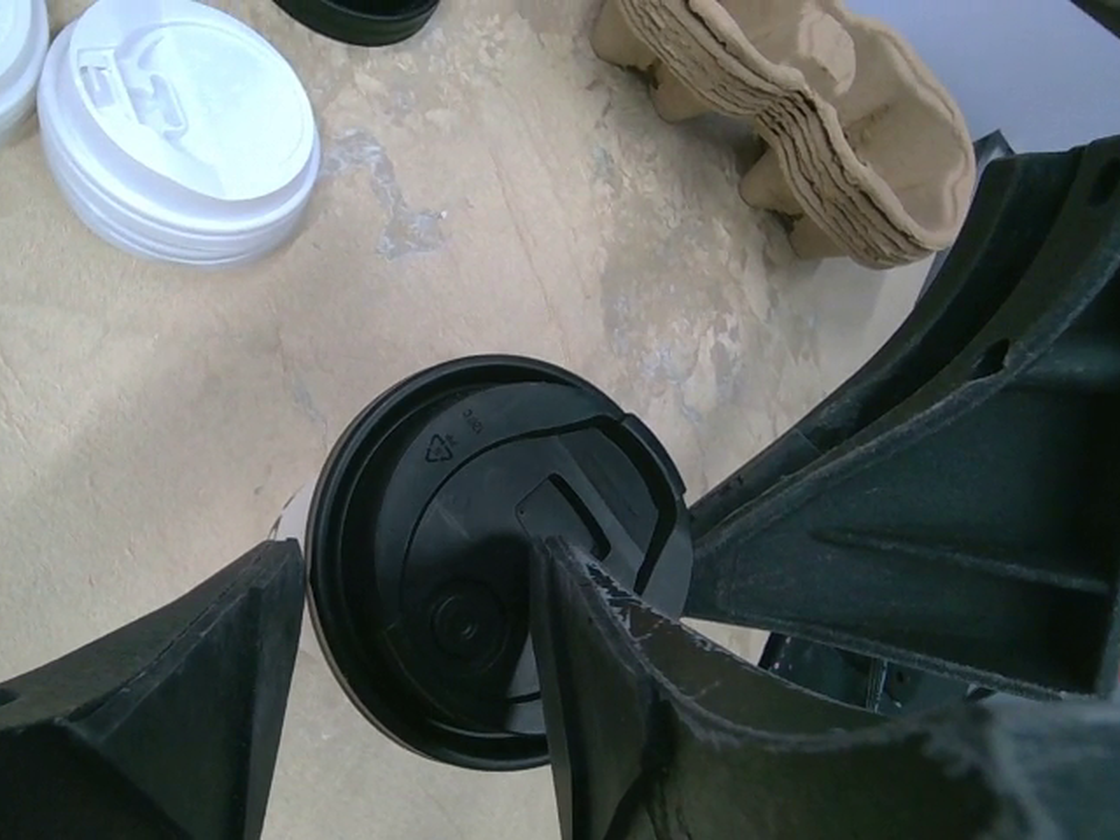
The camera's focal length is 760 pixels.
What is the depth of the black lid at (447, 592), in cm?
15.1
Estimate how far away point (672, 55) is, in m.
0.318
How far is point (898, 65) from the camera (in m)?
0.370
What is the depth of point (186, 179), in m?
0.228
